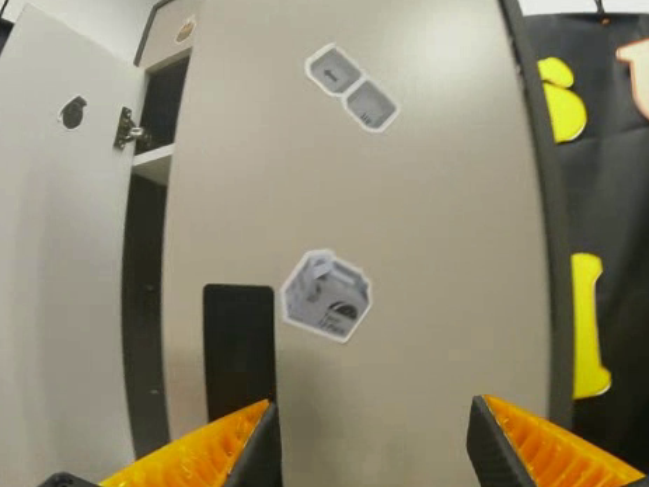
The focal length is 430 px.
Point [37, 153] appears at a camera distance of 35.3cm.
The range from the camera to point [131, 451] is 40.8cm.
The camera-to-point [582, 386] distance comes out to 65.1cm.
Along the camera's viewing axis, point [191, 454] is 11.0cm out.
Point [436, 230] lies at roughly 25.4cm from the camera.
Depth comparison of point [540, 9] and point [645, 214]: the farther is point [540, 9].
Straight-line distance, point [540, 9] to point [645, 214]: 66.7cm.
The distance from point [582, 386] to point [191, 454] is 79.3cm.
